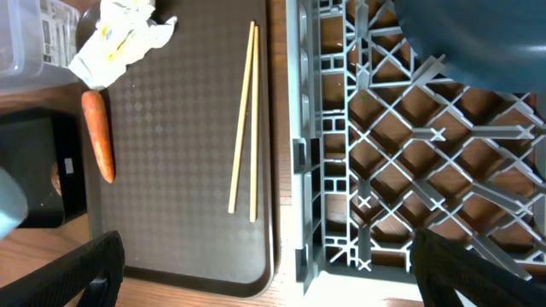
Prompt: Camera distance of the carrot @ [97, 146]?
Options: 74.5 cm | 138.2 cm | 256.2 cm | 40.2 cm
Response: 40.2 cm

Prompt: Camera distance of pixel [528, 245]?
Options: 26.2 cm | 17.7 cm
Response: 26.2 cm

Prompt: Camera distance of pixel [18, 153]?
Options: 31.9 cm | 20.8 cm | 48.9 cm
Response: 48.9 cm

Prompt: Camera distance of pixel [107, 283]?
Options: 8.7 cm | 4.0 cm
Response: 8.7 cm

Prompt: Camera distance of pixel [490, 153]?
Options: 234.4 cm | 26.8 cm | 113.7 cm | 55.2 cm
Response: 26.8 cm

